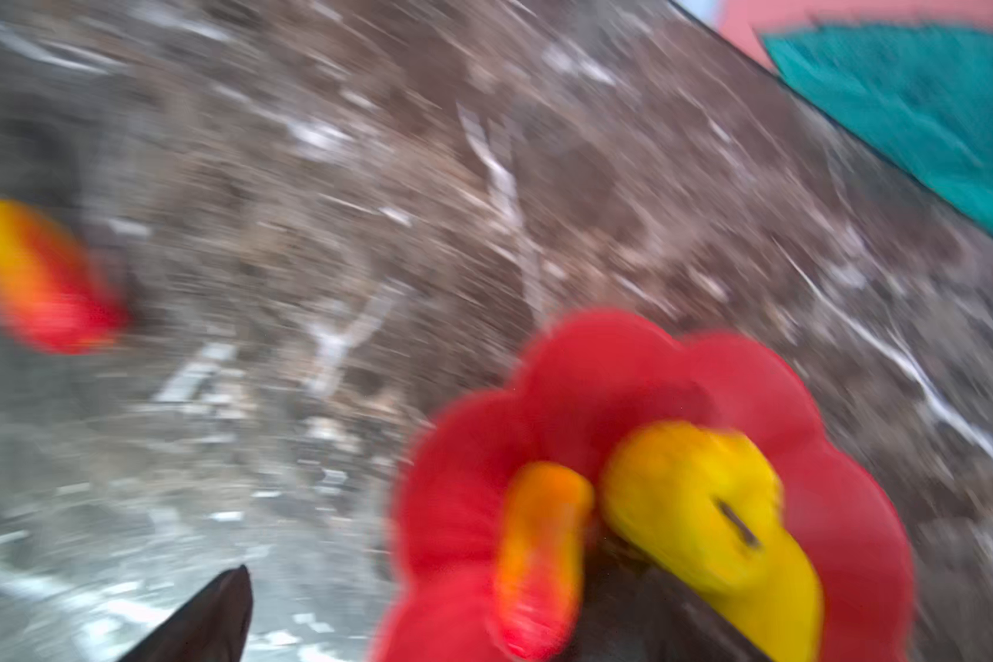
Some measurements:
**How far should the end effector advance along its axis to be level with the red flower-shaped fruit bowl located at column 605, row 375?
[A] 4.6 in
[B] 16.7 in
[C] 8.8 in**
A

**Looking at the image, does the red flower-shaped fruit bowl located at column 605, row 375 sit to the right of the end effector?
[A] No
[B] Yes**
B

